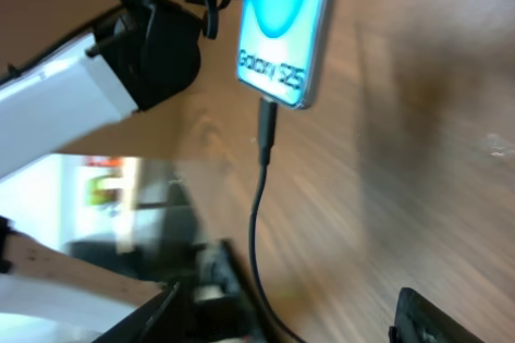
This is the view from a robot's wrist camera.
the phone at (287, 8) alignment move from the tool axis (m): left by 0.002 and up by 0.073
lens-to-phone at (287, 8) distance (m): 0.151
